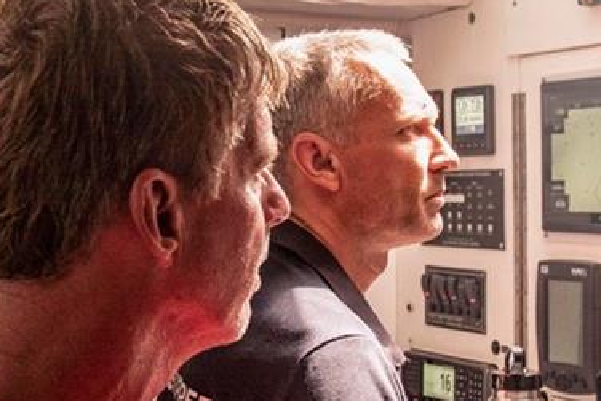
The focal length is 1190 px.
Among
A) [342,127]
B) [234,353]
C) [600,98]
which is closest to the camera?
[234,353]

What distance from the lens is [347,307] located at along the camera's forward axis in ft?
6.10

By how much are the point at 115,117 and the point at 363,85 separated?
110cm

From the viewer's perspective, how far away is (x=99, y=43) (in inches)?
41.6

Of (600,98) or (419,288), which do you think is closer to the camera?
(600,98)

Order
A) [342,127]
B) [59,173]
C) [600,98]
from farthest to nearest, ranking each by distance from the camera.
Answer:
1. [600,98]
2. [342,127]
3. [59,173]

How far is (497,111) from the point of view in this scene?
3.14 metres

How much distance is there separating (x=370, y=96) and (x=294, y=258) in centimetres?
36

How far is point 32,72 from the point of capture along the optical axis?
1.06 m

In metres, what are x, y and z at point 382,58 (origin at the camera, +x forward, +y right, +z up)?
(2.13, 0.15, 0.25)

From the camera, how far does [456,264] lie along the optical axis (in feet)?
10.8

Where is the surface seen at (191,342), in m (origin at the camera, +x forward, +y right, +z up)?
(1.22, -0.11, -0.14)

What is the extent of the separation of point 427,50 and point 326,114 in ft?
4.39

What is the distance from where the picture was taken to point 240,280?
1219mm

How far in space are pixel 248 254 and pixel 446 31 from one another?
218cm

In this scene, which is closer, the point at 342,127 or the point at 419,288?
the point at 342,127

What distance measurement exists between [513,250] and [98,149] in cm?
217

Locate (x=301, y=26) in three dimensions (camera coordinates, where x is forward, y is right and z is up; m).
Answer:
(3.20, 0.00, 0.47)

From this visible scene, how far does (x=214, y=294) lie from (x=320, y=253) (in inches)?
30.6

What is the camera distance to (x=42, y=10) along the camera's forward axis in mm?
1081

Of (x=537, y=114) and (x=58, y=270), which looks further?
(x=537, y=114)

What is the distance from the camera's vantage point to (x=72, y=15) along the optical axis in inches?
41.8

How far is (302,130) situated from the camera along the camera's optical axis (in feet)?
6.87
